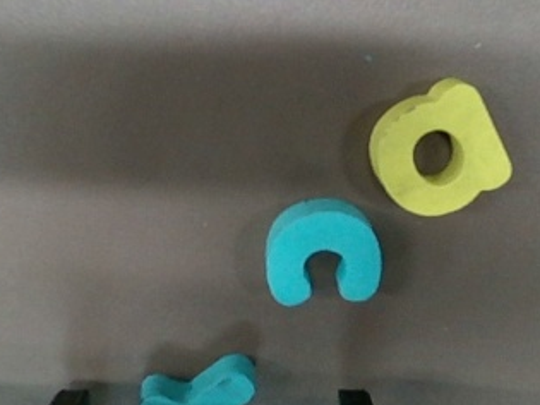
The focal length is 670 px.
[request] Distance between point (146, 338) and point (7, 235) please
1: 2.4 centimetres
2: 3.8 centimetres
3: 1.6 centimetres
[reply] 2: 3.8 centimetres
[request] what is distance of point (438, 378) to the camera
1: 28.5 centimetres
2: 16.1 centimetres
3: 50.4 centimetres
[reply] 2: 16.1 centimetres
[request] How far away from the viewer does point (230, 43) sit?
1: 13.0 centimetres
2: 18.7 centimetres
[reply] 1: 13.0 centimetres
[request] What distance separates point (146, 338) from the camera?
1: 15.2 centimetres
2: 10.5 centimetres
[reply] 1: 15.2 centimetres
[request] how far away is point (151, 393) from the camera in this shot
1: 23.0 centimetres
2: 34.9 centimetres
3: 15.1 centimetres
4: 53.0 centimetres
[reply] 3: 15.1 centimetres
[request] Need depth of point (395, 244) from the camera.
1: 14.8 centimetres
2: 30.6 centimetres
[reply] 1: 14.8 centimetres
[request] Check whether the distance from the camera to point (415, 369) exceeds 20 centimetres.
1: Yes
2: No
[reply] 2: No
